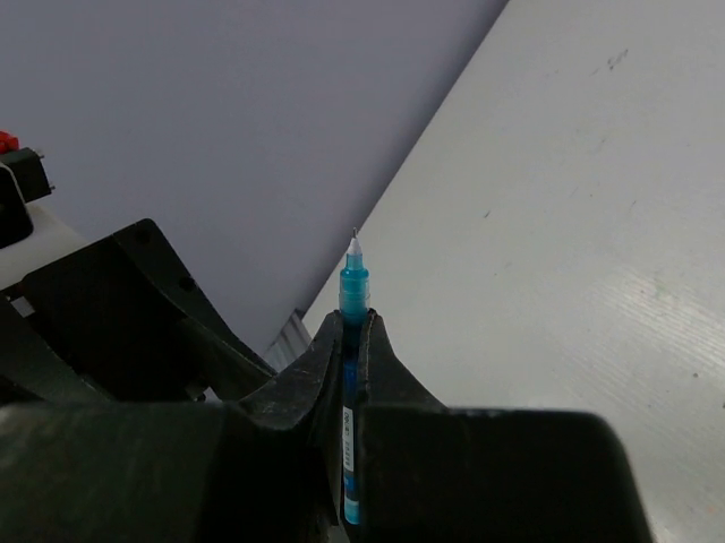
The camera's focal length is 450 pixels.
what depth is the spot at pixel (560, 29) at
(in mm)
566 mm
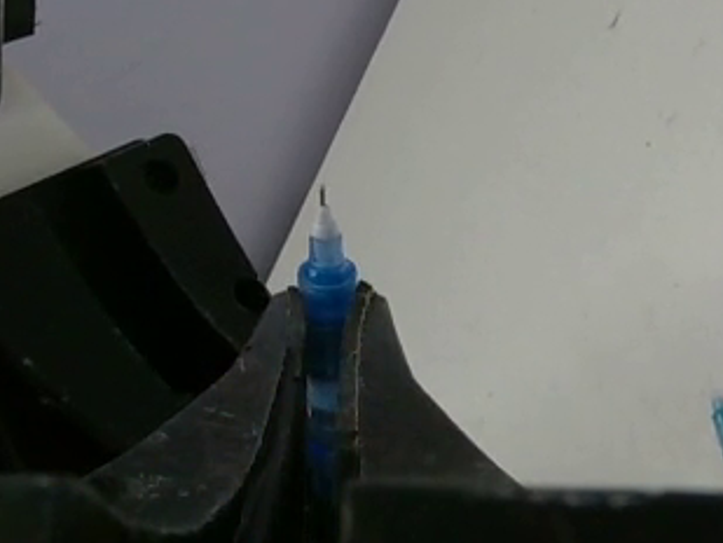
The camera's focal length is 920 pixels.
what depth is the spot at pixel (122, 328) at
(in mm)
185 mm
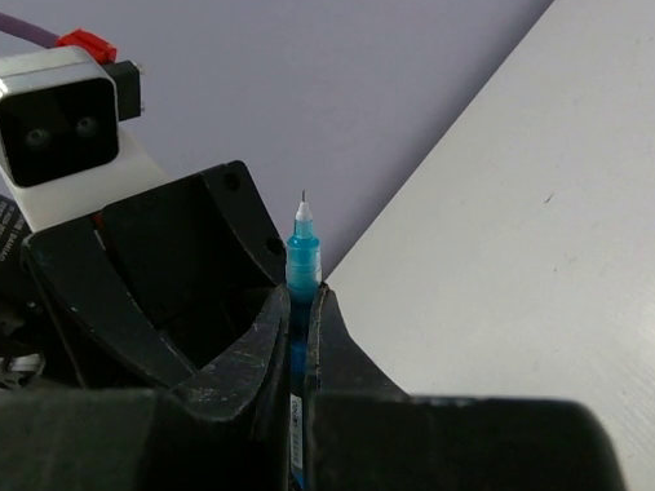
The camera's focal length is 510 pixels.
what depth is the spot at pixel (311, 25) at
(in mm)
612 mm
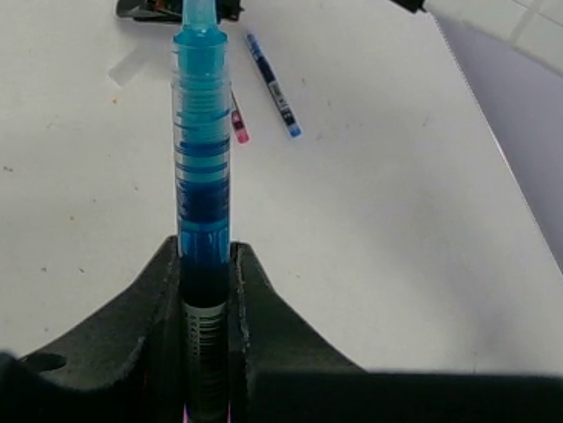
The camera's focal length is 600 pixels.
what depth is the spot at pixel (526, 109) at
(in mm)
815 mm
